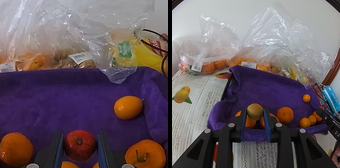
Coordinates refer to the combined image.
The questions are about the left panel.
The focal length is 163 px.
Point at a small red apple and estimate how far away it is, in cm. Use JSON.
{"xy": [79, 144], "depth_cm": 10.8}
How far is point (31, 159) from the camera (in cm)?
18.5
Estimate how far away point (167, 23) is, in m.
0.340
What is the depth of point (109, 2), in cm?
18.7
